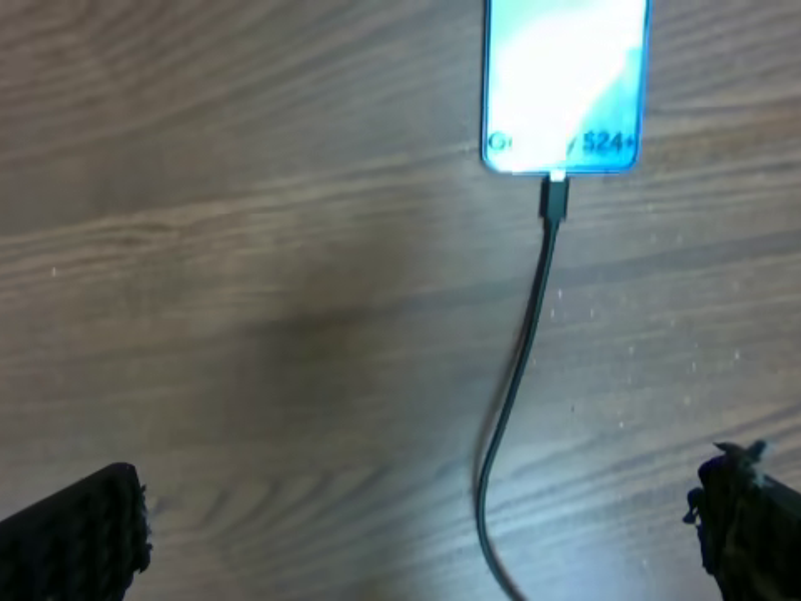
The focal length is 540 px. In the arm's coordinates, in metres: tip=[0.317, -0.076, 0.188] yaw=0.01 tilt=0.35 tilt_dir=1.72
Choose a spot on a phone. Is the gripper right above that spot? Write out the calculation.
Phone: pixel (566, 44)
Spot straight below the gripper: (423, 323)
Offset right in the picture ~ 0.066 m
Offset up in the picture ~ 0.138 m
Picture right, in the arm's axes = (cos(yaw), sin(yaw)) = (cos(0.01), sin(0.01)) = (1.000, 0.010)
Picture up, in the arm's axes = (-sin(yaw), cos(yaw)) = (-0.010, 1.000)
Move = offset right * picture right + offset up * picture up = 0.066 * (1.000, 0.010) + 0.138 * (-0.010, 1.000) = (0.065, 0.139) m
New position = tip + move = (0.317, -0.076) + (0.065, 0.139) = (0.382, 0.063) m
Length of the move = sqrt(0.065**2 + 0.139**2) = 0.153 m
Lined up (within 0.02 m)? 0.153 >= 0.02, so no
